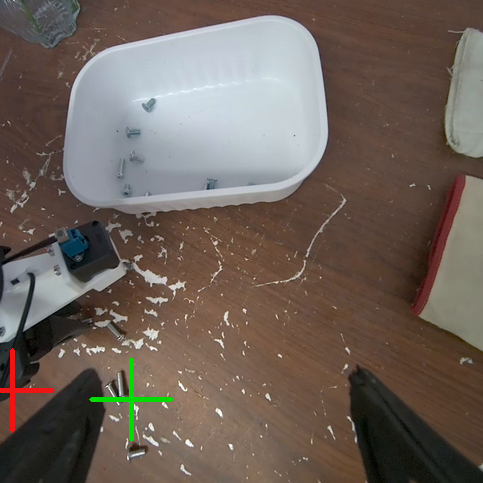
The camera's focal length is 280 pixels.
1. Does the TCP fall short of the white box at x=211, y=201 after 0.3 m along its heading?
No
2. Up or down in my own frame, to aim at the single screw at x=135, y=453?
Down
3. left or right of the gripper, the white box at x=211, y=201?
Left
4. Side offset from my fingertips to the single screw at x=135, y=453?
Left 0.083 m
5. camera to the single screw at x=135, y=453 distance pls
~0.257 m
